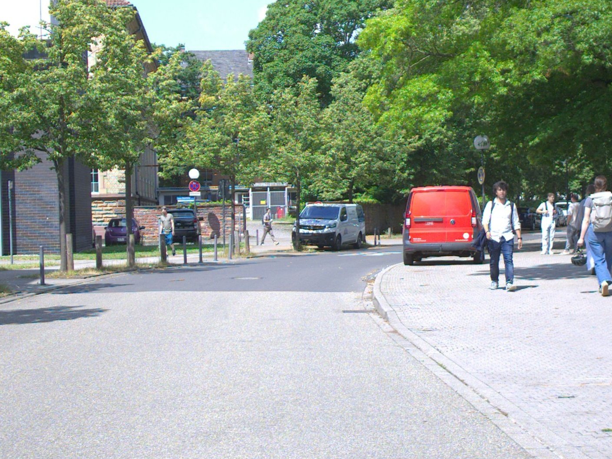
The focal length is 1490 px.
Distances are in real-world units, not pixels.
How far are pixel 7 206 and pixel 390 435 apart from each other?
145 feet

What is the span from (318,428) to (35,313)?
12926 mm

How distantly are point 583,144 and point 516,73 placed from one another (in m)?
3.08

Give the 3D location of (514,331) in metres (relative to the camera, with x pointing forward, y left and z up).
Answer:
(17.40, -2.44, -1.18)

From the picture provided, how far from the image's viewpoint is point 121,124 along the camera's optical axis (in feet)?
112

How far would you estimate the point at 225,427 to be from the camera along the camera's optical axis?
10.3 metres

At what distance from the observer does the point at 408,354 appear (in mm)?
15251

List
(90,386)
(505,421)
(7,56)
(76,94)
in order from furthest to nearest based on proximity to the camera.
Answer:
(76,94) > (7,56) > (90,386) > (505,421)

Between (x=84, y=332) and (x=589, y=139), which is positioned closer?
(x=84, y=332)

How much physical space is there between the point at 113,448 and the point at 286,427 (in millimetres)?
1441

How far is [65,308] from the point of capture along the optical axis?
906 inches

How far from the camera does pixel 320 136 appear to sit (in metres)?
57.7

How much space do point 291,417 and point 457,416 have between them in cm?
121

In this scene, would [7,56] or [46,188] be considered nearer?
[7,56]

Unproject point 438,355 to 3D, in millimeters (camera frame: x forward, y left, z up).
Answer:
(15227, -1357, -1277)

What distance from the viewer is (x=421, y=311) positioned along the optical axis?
2018 centimetres

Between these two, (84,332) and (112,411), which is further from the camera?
(84,332)

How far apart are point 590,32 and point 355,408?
100 ft

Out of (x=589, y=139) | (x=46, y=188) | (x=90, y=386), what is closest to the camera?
(x=90, y=386)

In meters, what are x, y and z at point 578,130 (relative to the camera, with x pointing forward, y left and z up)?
(47.43, -8.66, 3.13)

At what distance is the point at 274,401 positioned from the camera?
11547mm

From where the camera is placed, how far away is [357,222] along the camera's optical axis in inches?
2404

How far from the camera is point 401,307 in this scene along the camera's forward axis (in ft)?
68.0
